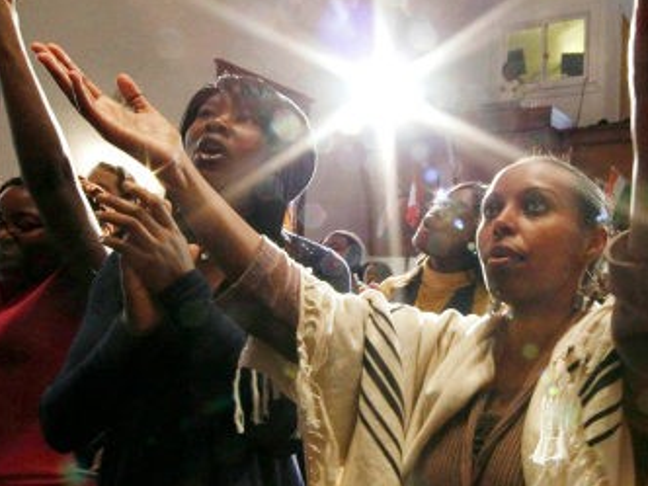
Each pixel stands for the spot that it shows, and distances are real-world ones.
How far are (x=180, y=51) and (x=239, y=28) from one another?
31.7 inches

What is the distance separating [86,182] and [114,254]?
0.40ft

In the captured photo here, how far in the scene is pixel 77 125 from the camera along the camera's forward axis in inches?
219

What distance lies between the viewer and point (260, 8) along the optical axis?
723cm

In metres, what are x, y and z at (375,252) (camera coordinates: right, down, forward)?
(0.51, 0.10, 8.02)

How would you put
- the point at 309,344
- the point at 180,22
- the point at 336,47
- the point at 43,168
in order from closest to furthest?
the point at 309,344
the point at 43,168
the point at 180,22
the point at 336,47

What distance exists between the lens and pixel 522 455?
2.87ft

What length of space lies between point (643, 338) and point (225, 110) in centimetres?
77

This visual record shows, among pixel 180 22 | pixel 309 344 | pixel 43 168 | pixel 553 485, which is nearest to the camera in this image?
pixel 553 485

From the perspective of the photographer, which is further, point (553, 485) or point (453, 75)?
point (453, 75)

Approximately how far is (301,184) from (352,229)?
6.62 m

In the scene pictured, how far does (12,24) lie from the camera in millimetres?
1500

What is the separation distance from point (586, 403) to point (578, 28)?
7.77 meters

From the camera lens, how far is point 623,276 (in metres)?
0.72

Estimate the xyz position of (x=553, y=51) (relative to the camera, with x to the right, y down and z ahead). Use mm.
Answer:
(2303, -1920, 8136)

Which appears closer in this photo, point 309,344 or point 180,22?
point 309,344

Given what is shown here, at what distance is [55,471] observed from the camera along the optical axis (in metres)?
1.52

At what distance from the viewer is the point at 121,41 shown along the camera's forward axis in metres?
5.88

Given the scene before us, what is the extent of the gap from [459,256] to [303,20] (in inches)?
224

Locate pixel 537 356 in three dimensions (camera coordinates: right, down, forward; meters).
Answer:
(0.26, 0.14, 0.99)

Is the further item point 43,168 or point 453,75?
point 453,75

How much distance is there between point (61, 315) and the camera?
1.55m

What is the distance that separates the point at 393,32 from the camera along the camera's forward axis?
823 centimetres
